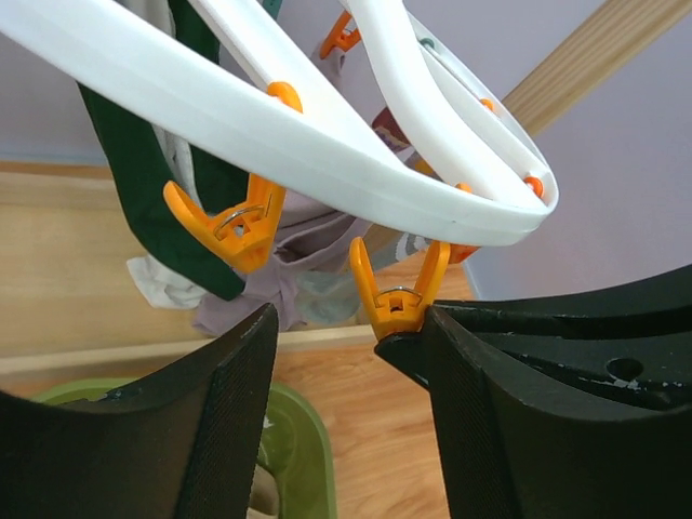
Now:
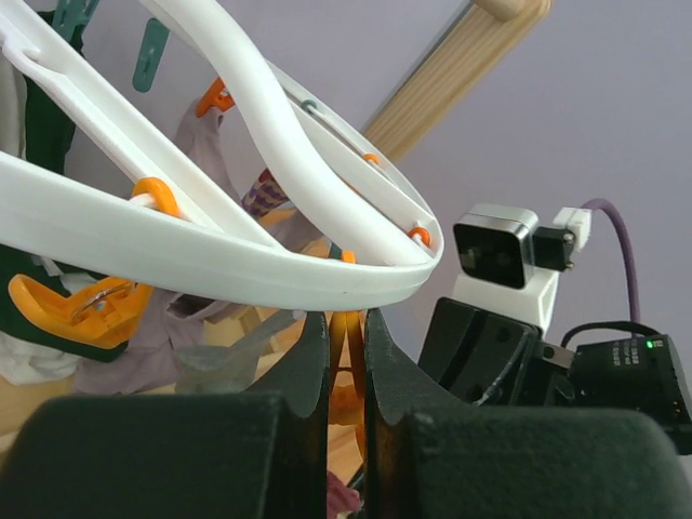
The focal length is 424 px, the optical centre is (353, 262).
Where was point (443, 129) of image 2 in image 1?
[602, 108]
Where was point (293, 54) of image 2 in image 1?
[438, 17]
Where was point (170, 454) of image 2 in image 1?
on the gripper
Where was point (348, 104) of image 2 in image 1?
[492, 75]
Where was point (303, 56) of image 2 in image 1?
[449, 20]
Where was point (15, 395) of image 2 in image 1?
[152, 315]
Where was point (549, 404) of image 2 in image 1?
on the gripper
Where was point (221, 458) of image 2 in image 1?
on the gripper
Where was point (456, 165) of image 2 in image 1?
[611, 151]
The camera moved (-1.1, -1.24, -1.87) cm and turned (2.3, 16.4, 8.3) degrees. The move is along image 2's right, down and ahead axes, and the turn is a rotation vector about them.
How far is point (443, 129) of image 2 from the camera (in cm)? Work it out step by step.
In image 1: (602, 108)
Lens distortion: small
With the camera's turn undone = (602, 108) rotated by (-2.3, -16.4, -8.3) degrees = (437, 120)
Disparity in y = 120 - 129 = -9 px, too small to triangulate
Estimated depth ~ 75.6 cm
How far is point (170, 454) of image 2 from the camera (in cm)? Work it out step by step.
In image 1: it moves with the camera, so can't triangulate
Estimated depth ~ 3.1 cm
